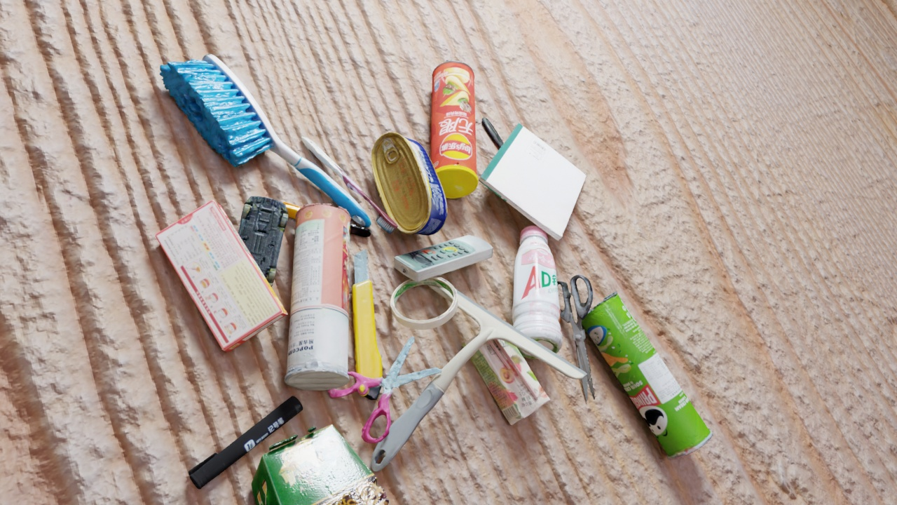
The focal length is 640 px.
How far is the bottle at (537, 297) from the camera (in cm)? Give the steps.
Edge pixels: (529, 225), (539, 343)
Real size across the view ≈ 16.6 cm
Size in the image = sqrt((539 - 529)^2 + (343 - 225)^2) = 118 px
Distance from the camera = focal length * real size / size in the image = 640 * 16.6 / 118 = 90.0 cm
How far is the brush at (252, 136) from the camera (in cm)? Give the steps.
Edge pixels: (203, 56), (367, 226)
Real size across the view ≈ 30.5 cm
Size in the image = sqrt((367 - 203)^2 + (226 - 56)^2) = 236 px
Distance from the camera = focal length * real size / size in the image = 640 * 30.5 / 236 = 82.7 cm
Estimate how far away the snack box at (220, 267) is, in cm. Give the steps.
Edge pixels: (184, 216), (256, 334)
Real size across the view ≈ 15.5 cm
Size in the image = sqrt((256 - 184)^2 + (334 - 216)^2) = 138 px
Distance from the camera = focal length * real size / size in the image = 640 * 15.5 / 138 = 71.9 cm
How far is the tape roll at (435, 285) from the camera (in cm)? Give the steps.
Edge pixels: (389, 303), (457, 303)
Real size across the view ≈ 8.6 cm
Size in the image = 457 - 389 = 68 px
Distance from the camera = focal length * real size / size in the image = 640 * 8.6 / 68 = 80.9 cm
